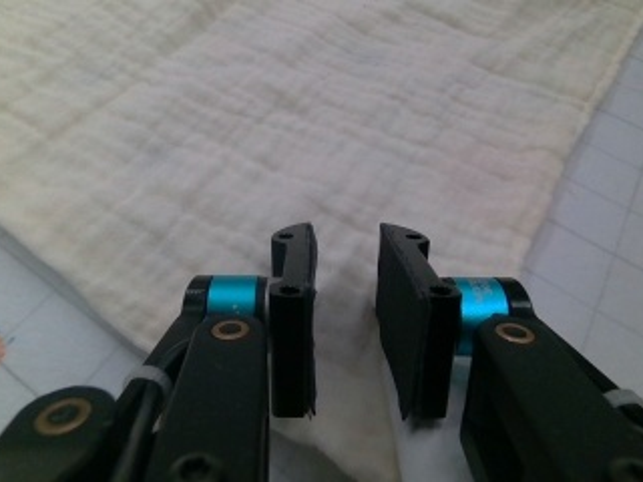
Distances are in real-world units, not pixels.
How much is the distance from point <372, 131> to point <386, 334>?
3 in
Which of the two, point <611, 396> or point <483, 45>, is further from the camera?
point <483, 45>
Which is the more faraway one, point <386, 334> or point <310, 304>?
point <386, 334>
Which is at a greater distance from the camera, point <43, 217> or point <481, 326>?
point <43, 217>
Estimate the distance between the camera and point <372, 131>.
6 in
